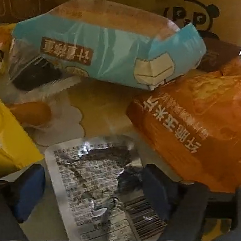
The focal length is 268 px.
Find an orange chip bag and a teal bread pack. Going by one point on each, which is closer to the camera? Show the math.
Orange chip bag: pixel (230, 125), depth ≈ 12.8 cm
Teal bread pack: pixel (108, 47), depth ≈ 15.5 cm
Compare the depths: 12.8 < 15.5
Closer: orange chip bag
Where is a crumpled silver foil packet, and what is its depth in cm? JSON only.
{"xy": [98, 175], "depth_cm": 16.0}
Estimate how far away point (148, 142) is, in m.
0.157
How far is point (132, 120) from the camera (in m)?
0.172
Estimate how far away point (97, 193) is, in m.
0.152
